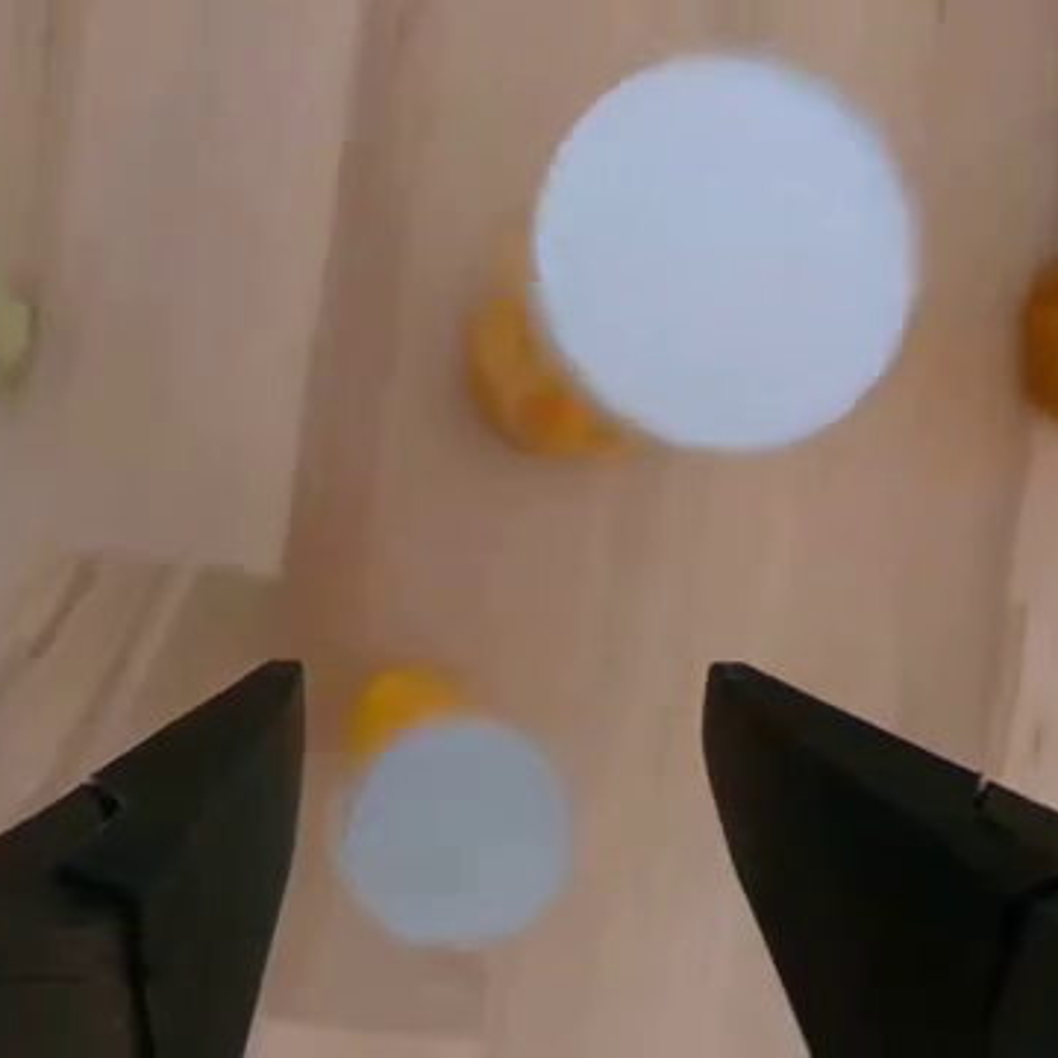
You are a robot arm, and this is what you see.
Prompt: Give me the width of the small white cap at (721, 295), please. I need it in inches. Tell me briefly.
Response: The estimated width of the small white cap at (721, 295) is 1.8 in.

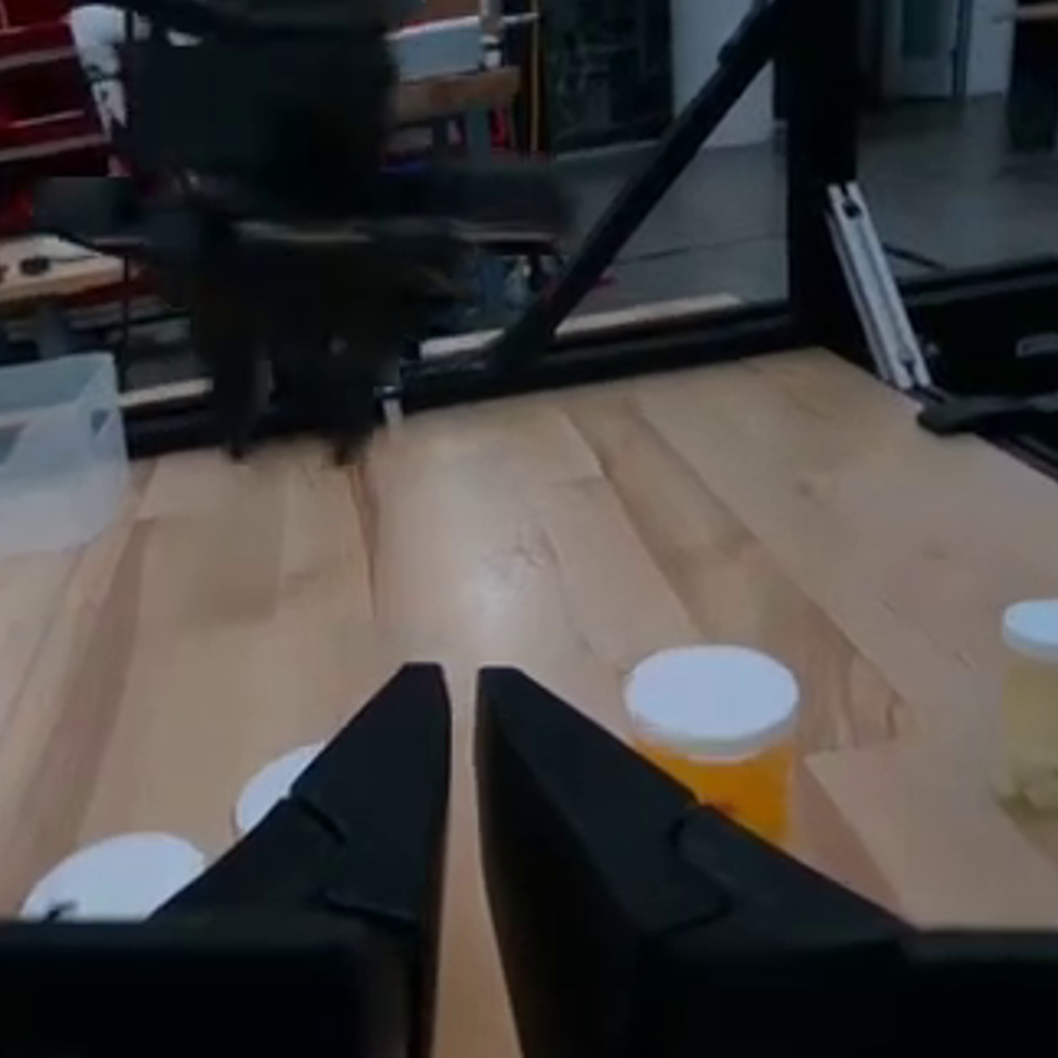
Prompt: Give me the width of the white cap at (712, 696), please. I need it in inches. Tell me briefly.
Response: The estimated width of the white cap at (712, 696) is 1.8 in.

